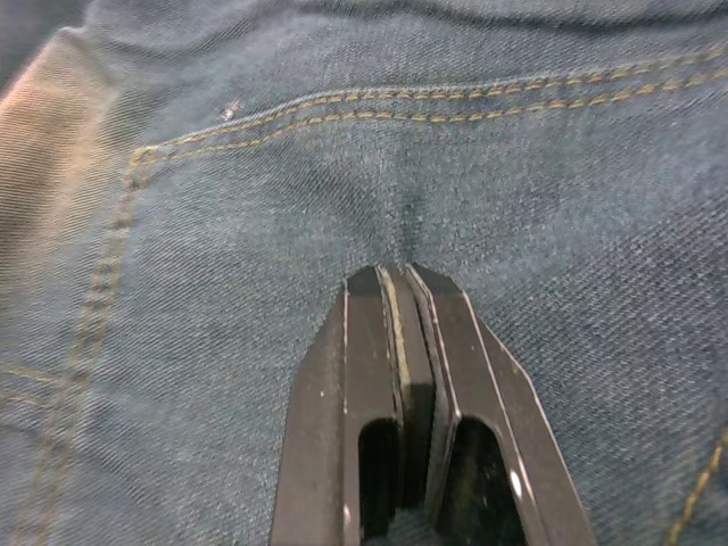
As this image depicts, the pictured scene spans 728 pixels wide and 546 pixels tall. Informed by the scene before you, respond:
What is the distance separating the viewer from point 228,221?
0.380 ft

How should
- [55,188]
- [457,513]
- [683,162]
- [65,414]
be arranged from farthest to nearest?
[55,188] → [65,414] → [683,162] → [457,513]

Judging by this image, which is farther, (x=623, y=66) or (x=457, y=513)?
(x=623, y=66)

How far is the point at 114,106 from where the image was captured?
0.149 m

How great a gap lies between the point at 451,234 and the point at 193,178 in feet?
0.248

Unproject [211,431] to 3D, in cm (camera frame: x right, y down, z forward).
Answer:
(-3.3, 3.5, 9.8)

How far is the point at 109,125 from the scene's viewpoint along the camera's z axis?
0.147 m

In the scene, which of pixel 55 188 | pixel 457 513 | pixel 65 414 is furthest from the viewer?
pixel 55 188

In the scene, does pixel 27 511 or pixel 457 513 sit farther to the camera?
pixel 27 511

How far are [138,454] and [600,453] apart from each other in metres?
0.095

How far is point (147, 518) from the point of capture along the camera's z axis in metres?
0.094

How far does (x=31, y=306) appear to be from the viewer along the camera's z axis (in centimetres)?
13.5

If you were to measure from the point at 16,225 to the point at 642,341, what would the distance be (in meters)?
0.191

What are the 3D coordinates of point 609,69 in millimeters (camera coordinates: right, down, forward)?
(53, -43, 94)

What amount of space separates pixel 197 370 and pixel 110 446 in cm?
2.7

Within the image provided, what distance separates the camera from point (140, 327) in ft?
0.377

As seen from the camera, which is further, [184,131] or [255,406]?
[184,131]

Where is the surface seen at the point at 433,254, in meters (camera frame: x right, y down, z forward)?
(0.015, -0.004, 0.095)

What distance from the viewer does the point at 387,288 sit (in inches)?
2.92

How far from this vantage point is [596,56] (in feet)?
0.312

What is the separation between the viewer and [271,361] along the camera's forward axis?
10.1 centimetres

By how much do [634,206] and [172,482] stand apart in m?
0.107
